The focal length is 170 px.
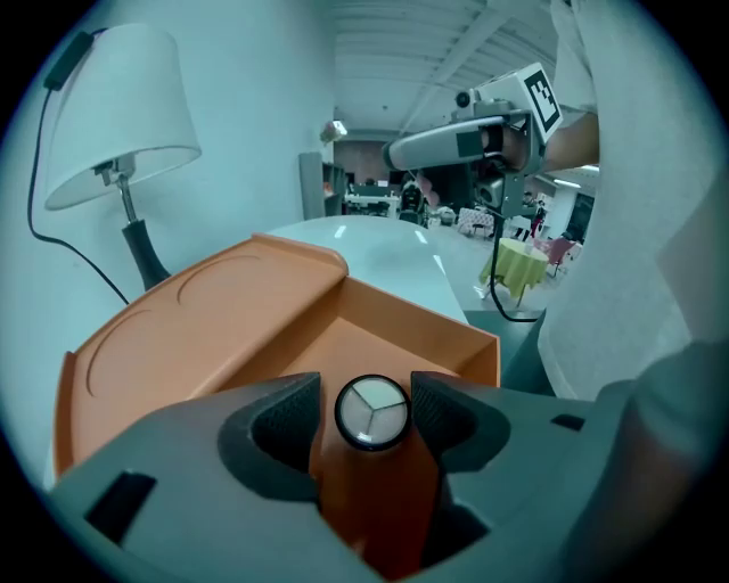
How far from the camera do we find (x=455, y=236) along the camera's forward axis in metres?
3.406

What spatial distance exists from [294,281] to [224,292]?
5.5 cm

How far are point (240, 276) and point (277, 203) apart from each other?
0.721 meters

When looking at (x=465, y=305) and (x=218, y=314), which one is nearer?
(x=218, y=314)

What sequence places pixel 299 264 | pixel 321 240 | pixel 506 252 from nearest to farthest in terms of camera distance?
1. pixel 299 264
2. pixel 321 240
3. pixel 506 252

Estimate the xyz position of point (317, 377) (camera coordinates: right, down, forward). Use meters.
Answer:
(-0.027, 0.048, 0.086)

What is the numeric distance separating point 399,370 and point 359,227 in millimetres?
440

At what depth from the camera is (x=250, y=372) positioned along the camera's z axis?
83 mm

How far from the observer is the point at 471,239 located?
3333 mm

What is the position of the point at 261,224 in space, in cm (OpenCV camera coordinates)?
(-40.5, -24.8, 57.5)

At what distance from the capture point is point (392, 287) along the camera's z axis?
9.82 inches

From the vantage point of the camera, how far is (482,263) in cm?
245.5

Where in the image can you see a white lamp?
(113, 121)

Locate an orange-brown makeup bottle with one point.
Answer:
(371,491)

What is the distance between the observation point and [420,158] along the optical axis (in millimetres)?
110

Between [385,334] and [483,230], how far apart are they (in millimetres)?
4203

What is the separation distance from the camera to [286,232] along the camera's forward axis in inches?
17.05

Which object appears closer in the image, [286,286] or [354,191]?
[286,286]

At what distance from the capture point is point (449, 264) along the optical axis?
2355 mm
